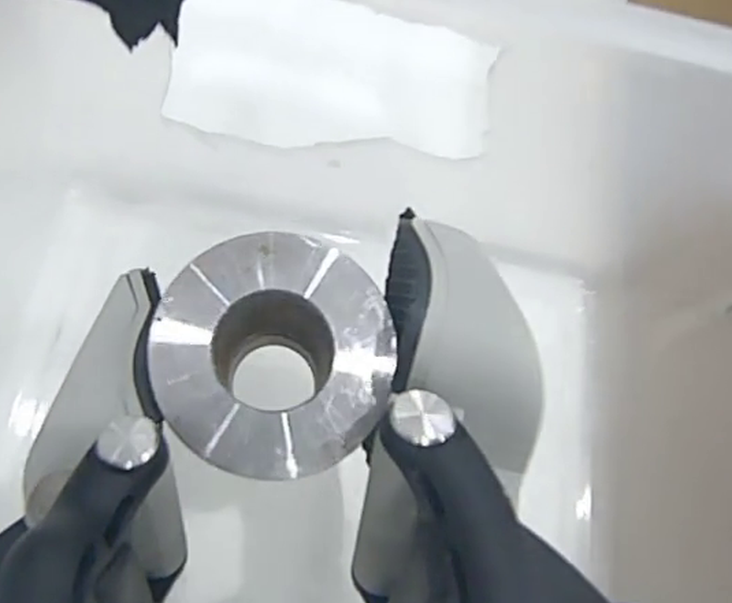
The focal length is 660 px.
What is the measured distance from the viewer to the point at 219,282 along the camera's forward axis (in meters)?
0.110

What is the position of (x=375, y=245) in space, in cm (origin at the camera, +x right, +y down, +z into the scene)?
(0.2, -1.8, 20.9)

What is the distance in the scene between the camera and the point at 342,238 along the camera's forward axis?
8.17 inches

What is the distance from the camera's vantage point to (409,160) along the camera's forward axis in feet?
0.565

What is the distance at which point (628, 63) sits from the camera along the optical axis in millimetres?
132

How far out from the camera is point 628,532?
186 mm

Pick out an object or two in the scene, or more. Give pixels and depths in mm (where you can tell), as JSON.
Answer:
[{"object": "white label", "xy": [331, 79], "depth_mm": 145}, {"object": "metal ring", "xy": [340, 347]}]

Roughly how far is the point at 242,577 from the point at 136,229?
0.105 meters

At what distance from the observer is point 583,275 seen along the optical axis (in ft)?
0.711

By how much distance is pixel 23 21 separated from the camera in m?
0.133

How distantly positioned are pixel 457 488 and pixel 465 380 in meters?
0.023

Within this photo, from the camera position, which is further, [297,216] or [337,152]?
[297,216]

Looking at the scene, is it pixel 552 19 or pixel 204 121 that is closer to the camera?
pixel 552 19

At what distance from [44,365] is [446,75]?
13.3 centimetres

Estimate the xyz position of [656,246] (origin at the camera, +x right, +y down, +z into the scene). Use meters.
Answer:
(0.082, -0.016, 0.193)

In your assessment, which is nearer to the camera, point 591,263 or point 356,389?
point 356,389

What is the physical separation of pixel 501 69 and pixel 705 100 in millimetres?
43

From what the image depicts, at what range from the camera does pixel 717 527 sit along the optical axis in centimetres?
15.6
